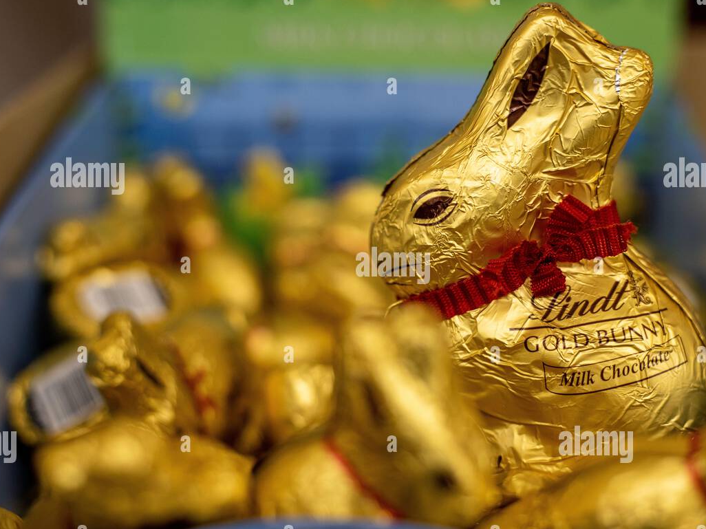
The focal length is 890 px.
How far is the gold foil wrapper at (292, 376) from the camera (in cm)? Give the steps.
Opposite edges: (276, 314), (268, 449)
Actual span ~ 4.0 cm
Apparent span = sqrt((276 - 268)**2 + (449 - 314)**2) = 135 px
Distance from the camera = focal length * actual span / apparent span = 890 * 4.0 / 135 = 26.4 cm
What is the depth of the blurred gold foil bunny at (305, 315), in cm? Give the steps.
Opposite edges: (349, 184), (292, 437)
Actual span ~ 9.5 cm
Apparent span = sqrt((349 - 292)**2 + (437 - 184)**2) = 259 px
Distance from the camera = focal length * actual span / apparent span = 890 * 9.5 / 259 = 32.6 cm
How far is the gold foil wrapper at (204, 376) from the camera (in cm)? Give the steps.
Opposite edges: (183, 313), (233, 429)
Actual span ~ 3.7 cm
Apparent span = sqrt((233 - 183)**2 + (429 - 313)**2) = 126 px
Distance from the camera = focal length * actual span / apparent span = 890 * 3.7 / 126 = 26.1 cm
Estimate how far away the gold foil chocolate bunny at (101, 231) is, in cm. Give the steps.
Opposite edges: (37, 256), (160, 225)
Actual span ~ 5.1 cm
Apparent span = sqrt((160 - 37)**2 + (256 - 225)**2) = 127 px
Distance from the camera = focal length * actual span / apparent span = 890 * 5.1 / 127 = 35.7 cm
